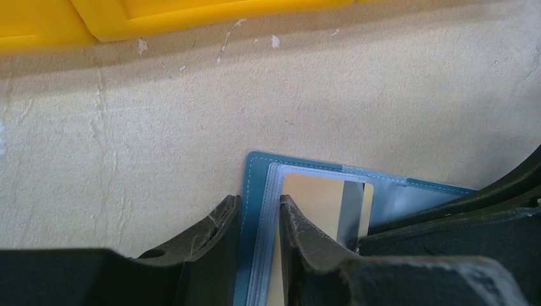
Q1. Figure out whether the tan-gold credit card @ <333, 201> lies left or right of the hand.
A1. right

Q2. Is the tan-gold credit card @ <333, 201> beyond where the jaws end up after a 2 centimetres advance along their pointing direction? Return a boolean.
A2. false

